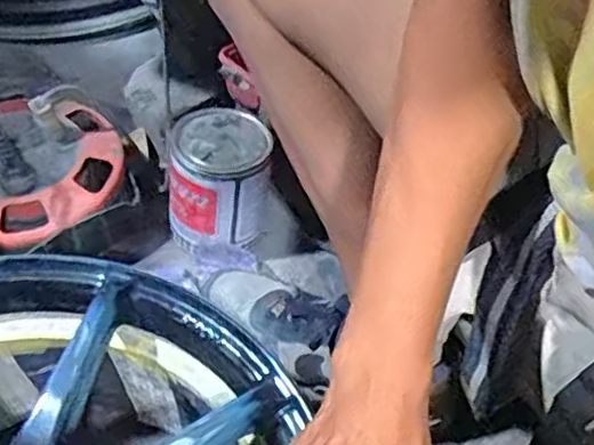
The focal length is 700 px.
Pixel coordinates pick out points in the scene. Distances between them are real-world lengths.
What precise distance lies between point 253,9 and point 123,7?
0.51m

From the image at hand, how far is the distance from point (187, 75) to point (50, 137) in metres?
0.17

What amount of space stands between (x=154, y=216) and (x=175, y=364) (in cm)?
29.7

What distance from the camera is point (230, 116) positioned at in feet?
2.45

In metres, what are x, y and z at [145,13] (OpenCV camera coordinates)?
(-0.208, -0.289, 0.977)

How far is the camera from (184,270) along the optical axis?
731 millimetres

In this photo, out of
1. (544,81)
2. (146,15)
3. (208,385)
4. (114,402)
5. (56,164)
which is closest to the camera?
(544,81)

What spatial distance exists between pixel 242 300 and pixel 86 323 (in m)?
0.22

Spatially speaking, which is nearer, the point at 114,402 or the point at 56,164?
the point at 114,402

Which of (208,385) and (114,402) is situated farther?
(114,402)

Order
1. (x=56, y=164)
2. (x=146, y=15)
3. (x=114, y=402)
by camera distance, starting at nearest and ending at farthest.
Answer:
1. (x=114, y=402)
2. (x=56, y=164)
3. (x=146, y=15)

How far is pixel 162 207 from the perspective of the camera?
2.575ft

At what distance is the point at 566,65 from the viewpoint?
0.34 meters

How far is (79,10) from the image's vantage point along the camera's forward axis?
3.090 ft

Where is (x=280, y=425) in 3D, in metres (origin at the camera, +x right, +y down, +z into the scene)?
(-0.011, 0.131, 0.454)

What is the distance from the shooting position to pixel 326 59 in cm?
51.1

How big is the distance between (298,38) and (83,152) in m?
0.32

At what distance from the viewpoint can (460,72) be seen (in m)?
0.37

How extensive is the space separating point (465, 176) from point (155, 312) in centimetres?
24.6

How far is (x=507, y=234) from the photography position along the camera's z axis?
0.46 metres

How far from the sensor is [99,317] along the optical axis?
0.48m

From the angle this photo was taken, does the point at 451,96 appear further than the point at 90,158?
No

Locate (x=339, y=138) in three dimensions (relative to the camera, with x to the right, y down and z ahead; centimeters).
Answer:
(3.3, -6.5, 54.2)
